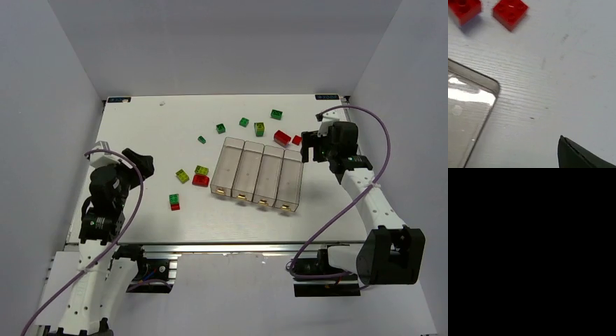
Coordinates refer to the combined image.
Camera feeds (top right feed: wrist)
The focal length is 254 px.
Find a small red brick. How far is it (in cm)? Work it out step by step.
Pixel: (511, 9)
Opposite edges: (499, 1), (520, 20)
Apparent size = √((520 − 499)² + (20 − 1)²) = 28 px
Physical size ≈ 3.3 cm
Distance from the camera = focal length × physical size / apparent size = 254 × 3.3 / 28 = 29.9 cm
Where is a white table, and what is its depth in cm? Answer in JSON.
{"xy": [584, 72], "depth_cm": 31.4}
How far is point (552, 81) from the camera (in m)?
0.311
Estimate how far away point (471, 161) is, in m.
0.302
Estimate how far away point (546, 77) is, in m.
0.311
